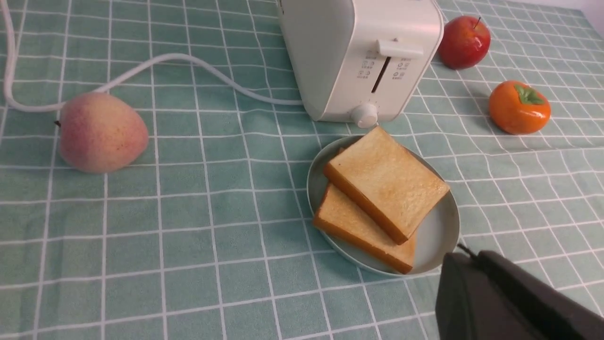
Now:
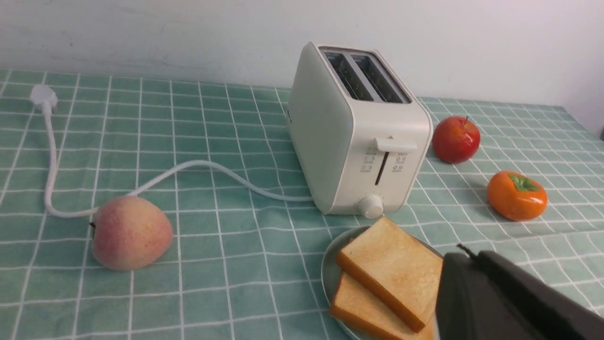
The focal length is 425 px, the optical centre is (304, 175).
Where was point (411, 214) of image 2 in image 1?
[406, 123]
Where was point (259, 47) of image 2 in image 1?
out of view
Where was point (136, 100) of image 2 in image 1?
out of view
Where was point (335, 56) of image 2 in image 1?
out of view
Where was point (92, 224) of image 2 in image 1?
[58, 122]
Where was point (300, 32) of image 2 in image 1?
out of view
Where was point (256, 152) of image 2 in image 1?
[243, 47]
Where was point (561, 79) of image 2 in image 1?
out of view
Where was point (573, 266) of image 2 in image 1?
[563, 182]
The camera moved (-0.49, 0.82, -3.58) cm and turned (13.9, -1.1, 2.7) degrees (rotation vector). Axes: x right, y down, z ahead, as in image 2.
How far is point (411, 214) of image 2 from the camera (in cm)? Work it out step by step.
Match in image 1: (406, 123)
Lens distortion: small
Corrected for the turn = (406, 123) rotated by (-13.9, 1.1, -2.7) degrees = (414, 222)
Parallax in y = 222 − 214 = 8 px, too small to triangulate
Depth ≈ 61.6 cm
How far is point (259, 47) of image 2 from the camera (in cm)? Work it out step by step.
Match in image 1: out of view, so can't triangulate
Depth ≈ 76.6 cm
